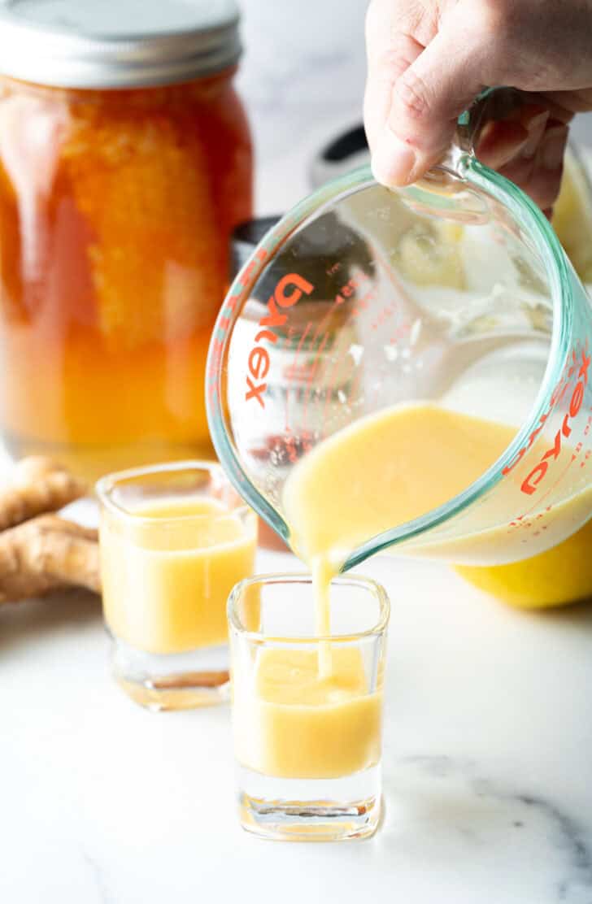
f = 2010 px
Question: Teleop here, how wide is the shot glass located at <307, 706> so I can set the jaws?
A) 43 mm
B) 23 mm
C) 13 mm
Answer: A)

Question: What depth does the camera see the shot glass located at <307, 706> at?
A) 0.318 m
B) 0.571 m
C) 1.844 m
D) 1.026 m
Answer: B)

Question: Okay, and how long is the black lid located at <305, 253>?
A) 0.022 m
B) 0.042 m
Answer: B)

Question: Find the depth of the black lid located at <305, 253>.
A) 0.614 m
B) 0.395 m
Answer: A)

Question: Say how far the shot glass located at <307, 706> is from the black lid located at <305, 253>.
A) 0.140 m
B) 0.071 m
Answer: A)

